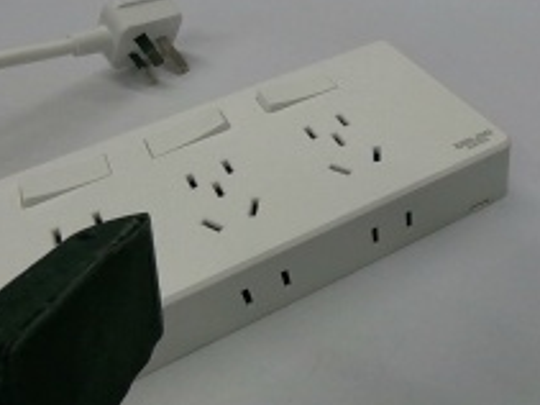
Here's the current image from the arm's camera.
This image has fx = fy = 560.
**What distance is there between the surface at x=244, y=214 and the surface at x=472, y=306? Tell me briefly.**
About 74mm apart.

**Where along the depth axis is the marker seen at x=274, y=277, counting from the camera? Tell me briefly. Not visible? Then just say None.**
None

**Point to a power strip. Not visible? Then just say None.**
x=206, y=208

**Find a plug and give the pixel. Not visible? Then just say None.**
x=139, y=34

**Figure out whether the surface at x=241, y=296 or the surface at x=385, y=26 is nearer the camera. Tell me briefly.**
The surface at x=241, y=296.

